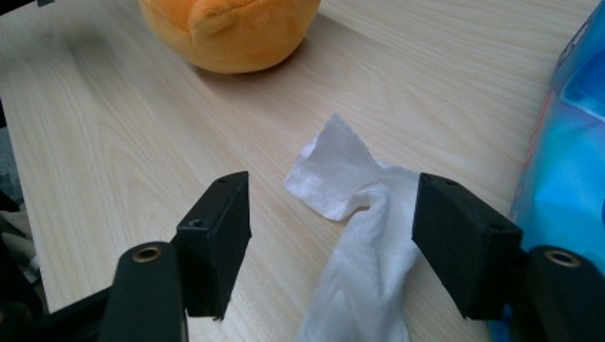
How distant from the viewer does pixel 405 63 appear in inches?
9.32

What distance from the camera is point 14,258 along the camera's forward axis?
0.293 m

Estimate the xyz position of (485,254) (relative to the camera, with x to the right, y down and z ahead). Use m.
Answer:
(0.040, 0.018, 0.067)

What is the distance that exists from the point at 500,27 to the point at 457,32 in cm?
3.2

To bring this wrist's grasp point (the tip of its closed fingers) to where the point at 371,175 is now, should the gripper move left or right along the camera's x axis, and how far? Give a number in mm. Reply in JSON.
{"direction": "right", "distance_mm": 26}

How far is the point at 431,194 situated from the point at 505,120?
5.47 inches

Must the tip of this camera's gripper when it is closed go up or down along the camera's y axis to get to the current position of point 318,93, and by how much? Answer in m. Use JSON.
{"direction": "up", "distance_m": 0.065}

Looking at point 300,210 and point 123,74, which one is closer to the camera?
point 300,210

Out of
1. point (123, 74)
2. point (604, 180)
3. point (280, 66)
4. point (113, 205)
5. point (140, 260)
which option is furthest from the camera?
point (123, 74)

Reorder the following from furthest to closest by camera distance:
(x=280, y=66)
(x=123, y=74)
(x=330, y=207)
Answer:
1. (x=123, y=74)
2. (x=280, y=66)
3. (x=330, y=207)

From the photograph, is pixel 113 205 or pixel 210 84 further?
pixel 210 84

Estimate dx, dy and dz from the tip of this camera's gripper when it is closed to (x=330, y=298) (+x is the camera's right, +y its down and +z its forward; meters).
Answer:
(0.003, 0.048, 0.019)

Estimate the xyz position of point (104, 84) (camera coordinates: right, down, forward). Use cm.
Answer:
(-18.8, -8.2, 29.4)

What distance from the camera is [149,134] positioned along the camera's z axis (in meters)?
0.240

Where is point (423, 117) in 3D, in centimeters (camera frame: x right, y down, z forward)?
(7.9, -3.5, 20.3)

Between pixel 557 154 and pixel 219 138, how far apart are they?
7.51 inches

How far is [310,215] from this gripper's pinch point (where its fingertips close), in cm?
6.7

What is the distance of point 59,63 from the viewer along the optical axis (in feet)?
1.092

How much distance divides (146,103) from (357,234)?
222 mm

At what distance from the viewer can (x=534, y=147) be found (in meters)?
0.140

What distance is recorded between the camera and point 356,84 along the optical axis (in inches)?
9.15

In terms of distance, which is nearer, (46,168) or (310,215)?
(310,215)

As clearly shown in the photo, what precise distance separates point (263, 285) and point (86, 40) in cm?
36.7

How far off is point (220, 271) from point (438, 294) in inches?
4.38

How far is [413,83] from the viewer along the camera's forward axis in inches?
8.77

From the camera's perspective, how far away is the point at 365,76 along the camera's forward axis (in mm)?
236

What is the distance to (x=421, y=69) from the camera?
0.230 meters
